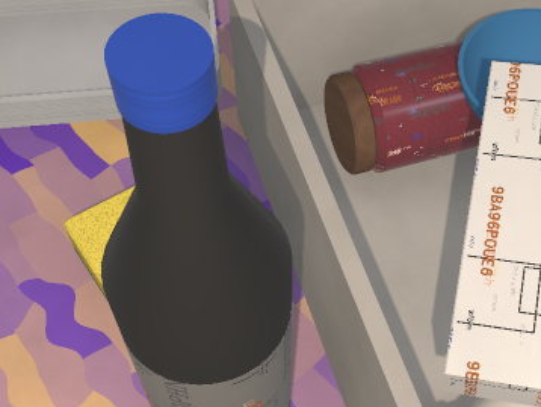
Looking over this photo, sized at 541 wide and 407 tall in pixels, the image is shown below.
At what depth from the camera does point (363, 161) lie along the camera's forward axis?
533 mm

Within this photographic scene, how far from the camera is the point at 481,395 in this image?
39.5 cm

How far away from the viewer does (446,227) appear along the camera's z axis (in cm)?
54.9

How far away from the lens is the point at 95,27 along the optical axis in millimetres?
659

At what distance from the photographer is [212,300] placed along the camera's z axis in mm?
292

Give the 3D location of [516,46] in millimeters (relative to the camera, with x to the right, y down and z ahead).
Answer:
(161, -103, 529)

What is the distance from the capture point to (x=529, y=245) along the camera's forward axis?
393 millimetres

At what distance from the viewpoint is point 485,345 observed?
0.37 m

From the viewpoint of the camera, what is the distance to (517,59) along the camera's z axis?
0.53 metres

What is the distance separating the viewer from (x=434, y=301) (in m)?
0.52
